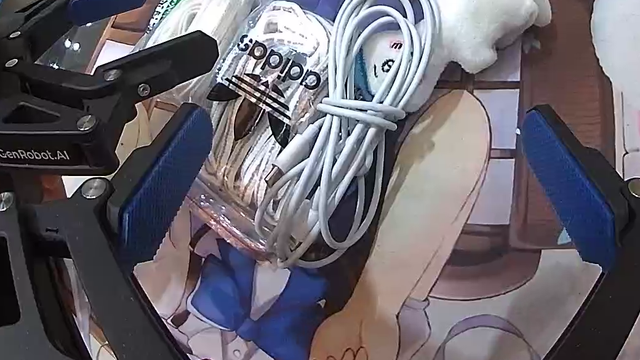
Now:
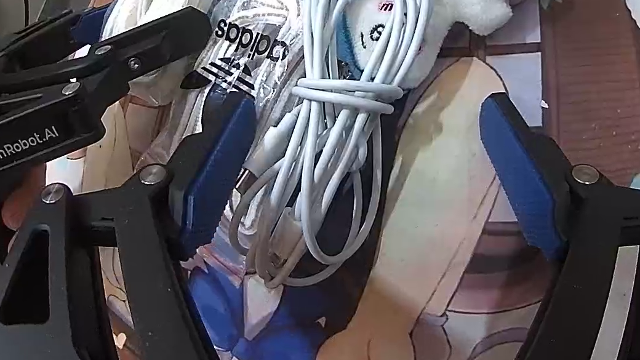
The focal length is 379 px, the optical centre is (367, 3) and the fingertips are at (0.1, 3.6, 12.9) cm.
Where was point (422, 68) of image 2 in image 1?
[421, 96]
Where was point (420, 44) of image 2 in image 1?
[421, 77]
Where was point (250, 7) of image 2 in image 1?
[277, 31]
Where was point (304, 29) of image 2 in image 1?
[329, 59]
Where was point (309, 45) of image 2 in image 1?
[333, 71]
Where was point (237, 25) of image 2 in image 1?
[265, 45]
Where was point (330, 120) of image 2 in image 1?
[345, 132]
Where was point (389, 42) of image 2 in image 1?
[398, 73]
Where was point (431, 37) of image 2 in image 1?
[430, 72]
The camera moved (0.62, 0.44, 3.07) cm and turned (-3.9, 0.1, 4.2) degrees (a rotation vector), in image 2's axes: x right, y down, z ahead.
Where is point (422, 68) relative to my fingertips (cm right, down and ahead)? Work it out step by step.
In image 1: (421, 96)
Lens distortion: small
Corrected for the turn = (421, 96) rotated by (3.9, -0.1, -4.2) degrees = (425, 65)
Disparity in x = 425 - 422 = 3 px, too small to triangulate
Depth ≈ 12.5 cm
Right of the camera = (x - centre x) × depth / focal length = (422 - 367) × 12.5 / 379 = 1.8 cm
Down from the camera = (y - centre y) × depth / focal length = (68 - 3) × 12.5 / 379 = 2.1 cm
Offset = (right, down, depth) - fingertips = (1.8, 2.1, 12.5) - (0.1, 3.6, 12.9) = (1.7, -1.5, -0.4) cm
If I closed now, would that point be between the fingertips? maybe
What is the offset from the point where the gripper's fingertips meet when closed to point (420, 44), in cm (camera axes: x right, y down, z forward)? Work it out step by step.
In image 1: (421, 77)
Lens distortion: small
Corrected for the turn = (421, 77) rotated by (3.9, -0.1, -4.2) degrees = (424, 46)
Disparity in x = 424 - 420 = 4 px, too small to triangulate
Depth ≈ 11.4 cm
Right of the camera = (x - centre x) × depth / focal length = (420 - 367) × 11.4 / 379 = 1.6 cm
Down from the camera = (y - centre y) × depth / focal length = (44 - 3) × 11.4 / 379 = 1.2 cm
Offset = (right, down, depth) - fingertips = (1.6, 1.2, 11.4) - (0.1, 3.6, 12.9) = (1.5, -2.4, -1.5) cm
If I closed now, would that point be between the fingertips? no
